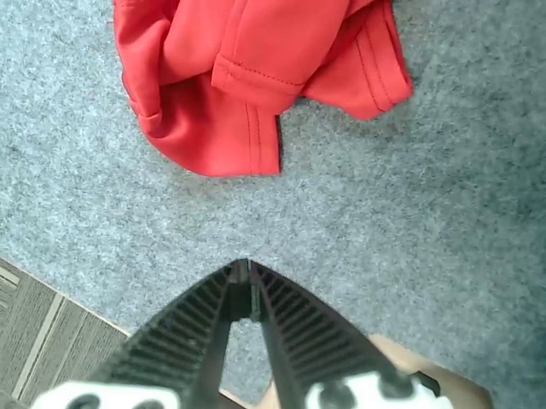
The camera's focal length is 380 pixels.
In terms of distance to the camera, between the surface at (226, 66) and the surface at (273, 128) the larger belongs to the surface at (273, 128).
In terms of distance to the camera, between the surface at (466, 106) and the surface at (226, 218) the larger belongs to the surface at (226, 218).
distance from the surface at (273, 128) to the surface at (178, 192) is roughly 7.6 cm
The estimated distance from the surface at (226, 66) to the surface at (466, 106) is 13.4 cm.
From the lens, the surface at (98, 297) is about 27.2 cm away.
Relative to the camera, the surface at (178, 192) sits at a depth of 25.2 cm.
